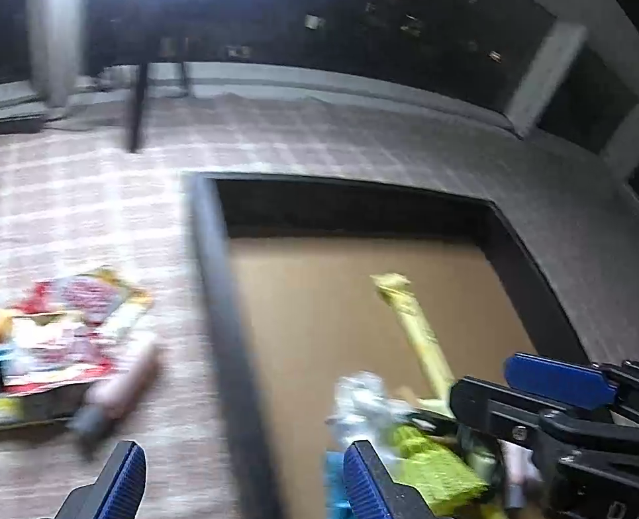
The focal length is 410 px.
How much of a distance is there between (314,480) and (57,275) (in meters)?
0.212

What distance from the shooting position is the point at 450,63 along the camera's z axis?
25.13 inches

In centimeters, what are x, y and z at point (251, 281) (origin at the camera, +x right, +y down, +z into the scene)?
(-4.7, 1.5, 28.1)

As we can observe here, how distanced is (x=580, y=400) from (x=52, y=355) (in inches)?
10.35

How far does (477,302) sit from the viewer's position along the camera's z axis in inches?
14.03

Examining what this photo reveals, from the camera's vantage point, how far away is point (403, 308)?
0.305 metres

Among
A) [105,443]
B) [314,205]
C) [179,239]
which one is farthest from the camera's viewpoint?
[314,205]

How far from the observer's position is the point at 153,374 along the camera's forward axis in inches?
8.33

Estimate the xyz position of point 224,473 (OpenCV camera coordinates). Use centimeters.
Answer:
(-4.8, 11.2, 18.9)

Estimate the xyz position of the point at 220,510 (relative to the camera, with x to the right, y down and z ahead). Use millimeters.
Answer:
(-47, 127, 174)

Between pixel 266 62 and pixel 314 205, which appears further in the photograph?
pixel 266 62

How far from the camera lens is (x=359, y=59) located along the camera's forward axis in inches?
22.55

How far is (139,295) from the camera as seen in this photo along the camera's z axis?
9.51 inches

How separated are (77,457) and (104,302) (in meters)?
0.096

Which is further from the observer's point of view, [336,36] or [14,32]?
[336,36]

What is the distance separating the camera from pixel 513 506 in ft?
0.717

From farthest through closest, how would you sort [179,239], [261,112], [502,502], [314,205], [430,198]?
[261,112] → [430,198] → [314,205] → [179,239] → [502,502]

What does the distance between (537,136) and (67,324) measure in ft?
3.333

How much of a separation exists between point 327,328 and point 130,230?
0.528 feet

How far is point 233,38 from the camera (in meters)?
0.468

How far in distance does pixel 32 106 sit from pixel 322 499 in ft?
1.572

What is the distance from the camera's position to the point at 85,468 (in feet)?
0.531
